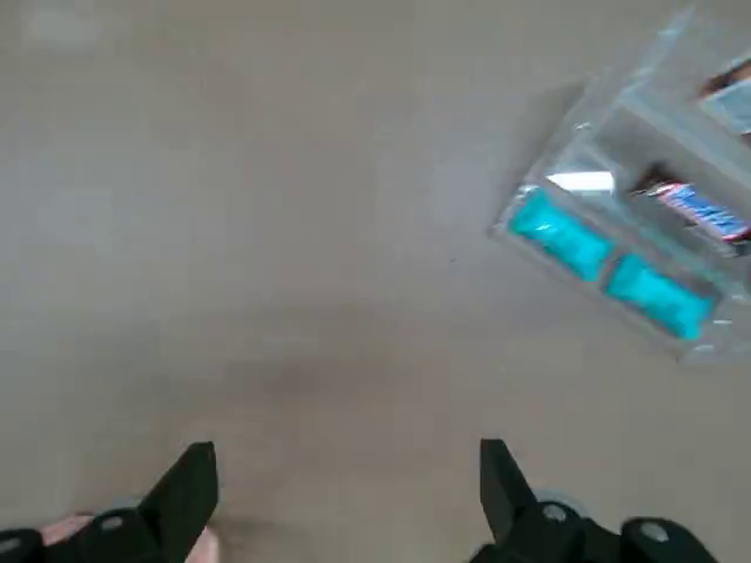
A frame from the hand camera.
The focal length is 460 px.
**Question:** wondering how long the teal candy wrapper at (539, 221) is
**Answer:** About 4.9 inches.

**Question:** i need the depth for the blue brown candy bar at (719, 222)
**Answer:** About 18.8 inches.

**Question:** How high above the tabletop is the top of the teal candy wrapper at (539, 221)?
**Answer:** About 1.6 inches.

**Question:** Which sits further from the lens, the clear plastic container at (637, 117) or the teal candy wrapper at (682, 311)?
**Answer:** The teal candy wrapper.

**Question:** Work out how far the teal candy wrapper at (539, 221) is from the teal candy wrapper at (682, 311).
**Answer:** About 8.2 inches.

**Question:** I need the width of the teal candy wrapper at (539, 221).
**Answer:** About 2.1 inches.

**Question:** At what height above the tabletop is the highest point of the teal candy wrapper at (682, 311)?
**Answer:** About 1.7 inches.

